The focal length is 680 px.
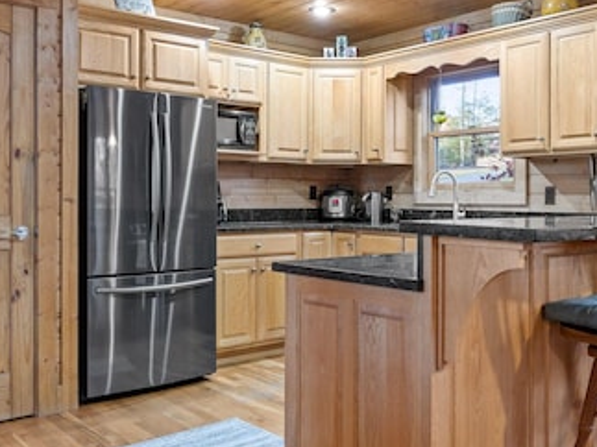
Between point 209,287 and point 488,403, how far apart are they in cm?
265

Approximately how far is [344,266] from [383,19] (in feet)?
11.6

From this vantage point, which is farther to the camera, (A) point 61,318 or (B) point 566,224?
(A) point 61,318

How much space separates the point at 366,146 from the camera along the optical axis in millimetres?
5121

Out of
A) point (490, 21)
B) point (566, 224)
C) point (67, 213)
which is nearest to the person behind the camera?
point (566, 224)

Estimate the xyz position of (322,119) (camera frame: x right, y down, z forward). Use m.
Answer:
(0.19, -0.80, 5.17)

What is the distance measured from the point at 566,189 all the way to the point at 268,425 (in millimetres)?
2253

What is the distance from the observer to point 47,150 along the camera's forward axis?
3.64 metres

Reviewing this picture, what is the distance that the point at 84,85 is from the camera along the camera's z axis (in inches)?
156

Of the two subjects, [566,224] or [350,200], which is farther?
[350,200]

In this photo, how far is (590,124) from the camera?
3.54m

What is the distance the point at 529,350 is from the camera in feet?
5.92

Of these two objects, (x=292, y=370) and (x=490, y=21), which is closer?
(x=292, y=370)

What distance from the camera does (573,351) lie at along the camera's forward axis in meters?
1.93

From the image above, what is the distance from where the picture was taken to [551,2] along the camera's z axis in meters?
3.76

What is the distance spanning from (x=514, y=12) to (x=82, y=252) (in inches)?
113

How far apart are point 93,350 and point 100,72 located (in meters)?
1.55

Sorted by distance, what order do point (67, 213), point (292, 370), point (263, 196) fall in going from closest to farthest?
point (292, 370), point (67, 213), point (263, 196)

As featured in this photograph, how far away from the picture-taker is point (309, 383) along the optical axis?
6.53 ft

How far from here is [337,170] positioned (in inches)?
226

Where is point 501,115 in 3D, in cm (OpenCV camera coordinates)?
(125, -67, 404)

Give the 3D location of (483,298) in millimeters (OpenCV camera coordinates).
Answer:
(475, 193, 1698)

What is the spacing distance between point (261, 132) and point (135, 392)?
1.99 meters
